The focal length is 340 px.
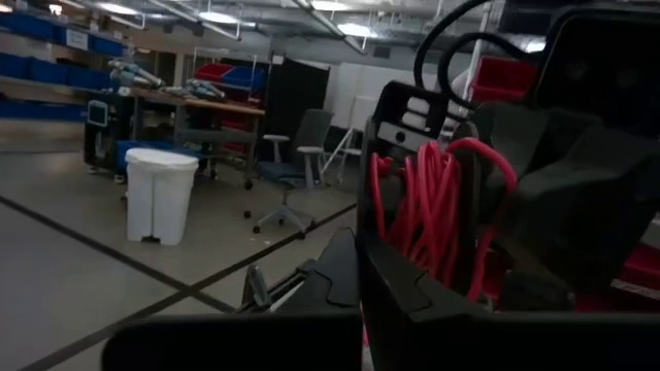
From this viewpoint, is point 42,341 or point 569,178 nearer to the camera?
point 569,178

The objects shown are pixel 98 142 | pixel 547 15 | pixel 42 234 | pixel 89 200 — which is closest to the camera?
pixel 547 15

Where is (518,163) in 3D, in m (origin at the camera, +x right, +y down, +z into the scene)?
(0.067, -0.009, 0.120)

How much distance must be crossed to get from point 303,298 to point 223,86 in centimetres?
527.2

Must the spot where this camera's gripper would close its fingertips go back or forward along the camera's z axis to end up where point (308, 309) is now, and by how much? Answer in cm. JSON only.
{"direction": "back", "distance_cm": 5.2}

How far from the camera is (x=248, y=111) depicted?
357.1 centimetres

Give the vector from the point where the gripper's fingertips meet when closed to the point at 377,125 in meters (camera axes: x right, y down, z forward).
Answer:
(0.015, -0.054, 0.075)

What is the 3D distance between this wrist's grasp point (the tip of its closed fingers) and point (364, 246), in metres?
0.021

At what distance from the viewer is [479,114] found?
14.7 centimetres

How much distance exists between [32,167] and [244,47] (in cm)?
362.1

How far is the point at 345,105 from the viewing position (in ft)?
16.745

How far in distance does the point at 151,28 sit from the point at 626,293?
6.762 metres

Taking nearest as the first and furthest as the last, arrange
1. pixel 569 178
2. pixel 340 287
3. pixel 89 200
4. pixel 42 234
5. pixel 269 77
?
pixel 340 287 < pixel 569 178 < pixel 42 234 < pixel 89 200 < pixel 269 77

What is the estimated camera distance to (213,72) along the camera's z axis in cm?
499.6

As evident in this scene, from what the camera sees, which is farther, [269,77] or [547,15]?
[269,77]

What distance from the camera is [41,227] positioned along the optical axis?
2.231 meters

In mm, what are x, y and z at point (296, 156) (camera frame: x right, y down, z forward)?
(-321, -291, 3015)

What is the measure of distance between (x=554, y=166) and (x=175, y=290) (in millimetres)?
2046

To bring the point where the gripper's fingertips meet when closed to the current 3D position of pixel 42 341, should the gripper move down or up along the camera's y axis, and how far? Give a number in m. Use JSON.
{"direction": "down", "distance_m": 0.600}

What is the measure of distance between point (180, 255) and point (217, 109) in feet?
5.961

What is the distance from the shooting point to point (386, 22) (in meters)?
4.796

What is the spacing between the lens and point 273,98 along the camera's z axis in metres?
4.469

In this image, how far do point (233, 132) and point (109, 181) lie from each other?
4.377 feet

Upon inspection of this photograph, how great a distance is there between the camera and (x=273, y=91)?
4.508 m

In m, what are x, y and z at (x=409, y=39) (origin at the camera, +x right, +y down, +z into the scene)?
(1.149, -2.198, 4.907)

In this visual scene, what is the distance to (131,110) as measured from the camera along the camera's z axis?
128.82 inches

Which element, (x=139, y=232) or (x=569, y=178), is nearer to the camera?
(x=569, y=178)
